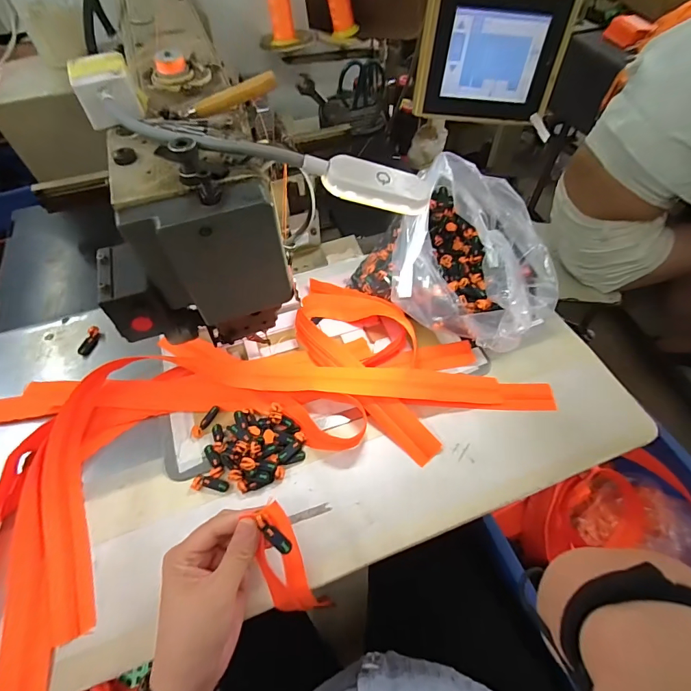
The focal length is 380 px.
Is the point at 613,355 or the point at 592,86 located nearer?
the point at 592,86

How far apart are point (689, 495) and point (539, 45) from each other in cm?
66.2

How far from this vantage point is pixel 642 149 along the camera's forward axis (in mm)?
749

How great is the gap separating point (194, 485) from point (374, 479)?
179mm

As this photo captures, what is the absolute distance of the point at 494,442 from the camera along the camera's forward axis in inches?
15.93

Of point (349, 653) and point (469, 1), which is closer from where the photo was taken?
point (469, 1)

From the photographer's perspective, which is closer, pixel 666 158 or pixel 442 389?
pixel 442 389

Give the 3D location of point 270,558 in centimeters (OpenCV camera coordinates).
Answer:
(-6.2, 17.7, 31.3)

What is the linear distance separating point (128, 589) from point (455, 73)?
655 mm

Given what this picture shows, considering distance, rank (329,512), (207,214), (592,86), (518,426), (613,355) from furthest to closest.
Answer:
(613,355)
(592,86)
(518,426)
(329,512)
(207,214)

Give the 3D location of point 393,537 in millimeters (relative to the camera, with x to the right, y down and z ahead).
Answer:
(44, 179, 351)

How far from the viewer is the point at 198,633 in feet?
0.873

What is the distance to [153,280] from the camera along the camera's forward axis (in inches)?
11.57

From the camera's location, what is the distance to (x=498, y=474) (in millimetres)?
383

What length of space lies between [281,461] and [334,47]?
0.940 metres

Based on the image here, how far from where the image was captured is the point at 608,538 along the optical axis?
0.615 metres

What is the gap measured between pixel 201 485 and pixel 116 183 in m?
0.273

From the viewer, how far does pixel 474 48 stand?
1.510 feet

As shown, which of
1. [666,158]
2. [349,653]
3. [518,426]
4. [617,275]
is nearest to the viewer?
[518,426]

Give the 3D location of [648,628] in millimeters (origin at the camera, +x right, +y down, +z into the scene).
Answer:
(105, 98, 130)

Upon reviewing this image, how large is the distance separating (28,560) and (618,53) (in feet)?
5.230

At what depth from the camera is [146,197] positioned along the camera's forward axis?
0.263m

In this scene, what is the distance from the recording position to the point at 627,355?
53.00 inches
